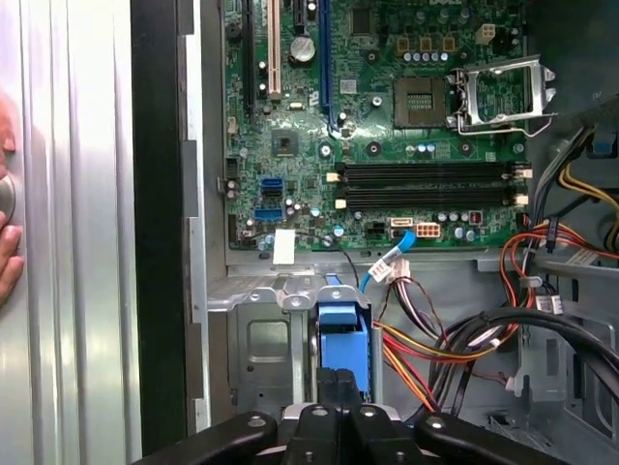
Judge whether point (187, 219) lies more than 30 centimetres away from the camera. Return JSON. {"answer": false}
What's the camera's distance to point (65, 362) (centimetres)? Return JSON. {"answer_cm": 33.0}
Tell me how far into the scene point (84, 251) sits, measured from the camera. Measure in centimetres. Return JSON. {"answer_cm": 33.0}
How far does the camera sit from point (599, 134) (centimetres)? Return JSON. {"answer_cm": 32.0}
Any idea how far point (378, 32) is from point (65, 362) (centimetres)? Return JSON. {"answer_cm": 38.8}
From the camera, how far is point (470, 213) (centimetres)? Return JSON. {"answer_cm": 30.8}
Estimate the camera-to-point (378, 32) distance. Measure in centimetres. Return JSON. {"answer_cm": 31.2}
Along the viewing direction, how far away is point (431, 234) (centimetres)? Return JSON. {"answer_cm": 30.3}
